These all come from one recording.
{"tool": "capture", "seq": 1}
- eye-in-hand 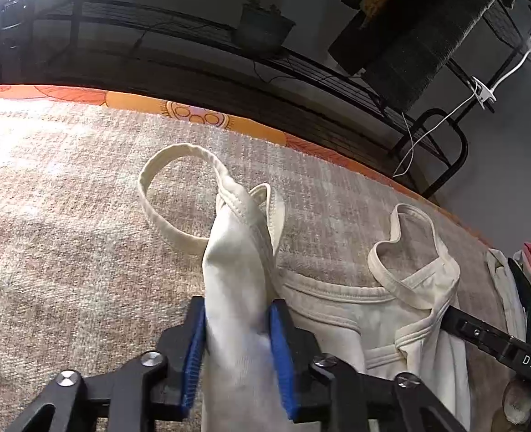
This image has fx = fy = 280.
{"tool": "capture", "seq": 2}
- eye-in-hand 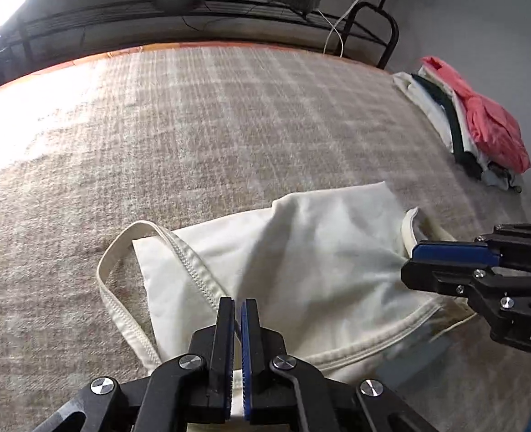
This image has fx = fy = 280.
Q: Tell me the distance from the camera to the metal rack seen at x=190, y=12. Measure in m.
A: 0.667 metres
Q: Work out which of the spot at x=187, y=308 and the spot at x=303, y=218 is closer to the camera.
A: the spot at x=187, y=308
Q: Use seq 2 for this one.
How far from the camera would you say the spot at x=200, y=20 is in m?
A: 0.943 metres
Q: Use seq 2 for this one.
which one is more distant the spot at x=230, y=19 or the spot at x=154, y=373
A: the spot at x=230, y=19
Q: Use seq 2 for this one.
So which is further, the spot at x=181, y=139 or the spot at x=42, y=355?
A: the spot at x=181, y=139
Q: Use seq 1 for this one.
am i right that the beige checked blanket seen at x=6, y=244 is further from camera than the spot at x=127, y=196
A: no
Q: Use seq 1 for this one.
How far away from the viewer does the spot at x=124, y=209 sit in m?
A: 0.124 metres
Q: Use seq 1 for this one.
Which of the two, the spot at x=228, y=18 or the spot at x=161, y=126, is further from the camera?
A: the spot at x=228, y=18
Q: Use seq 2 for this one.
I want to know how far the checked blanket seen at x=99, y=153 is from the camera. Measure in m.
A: 0.197 metres
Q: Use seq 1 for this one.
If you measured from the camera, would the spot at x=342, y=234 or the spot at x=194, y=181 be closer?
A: the spot at x=194, y=181
